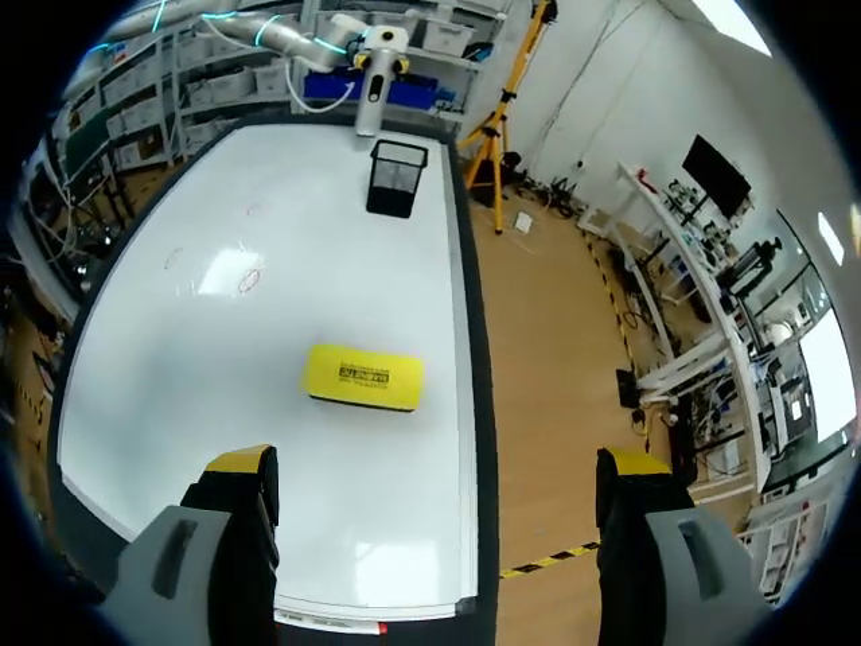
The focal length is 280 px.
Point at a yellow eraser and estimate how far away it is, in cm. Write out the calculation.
Pixel: (345, 376)
Edges: (307, 369), (422, 387)
Apparent span = sqrt((422 - 307)^2 + (387 - 369)^2) = 116 px
Actual span: about 10.8 cm
Depth = focal length * actual span / apparent span = 280 * 10.8 / 116 = 26.1 cm
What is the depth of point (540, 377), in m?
1.310
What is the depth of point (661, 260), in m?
2.580
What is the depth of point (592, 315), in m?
1.654
